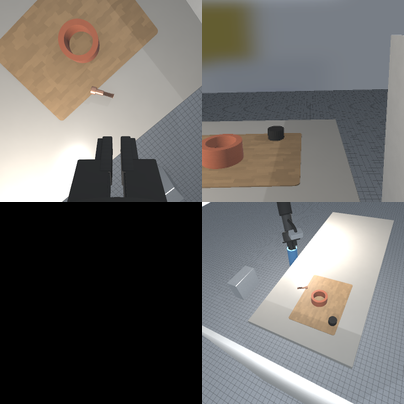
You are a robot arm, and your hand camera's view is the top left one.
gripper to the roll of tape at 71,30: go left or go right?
left
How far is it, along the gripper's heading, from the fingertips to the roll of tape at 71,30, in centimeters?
34 centimeters
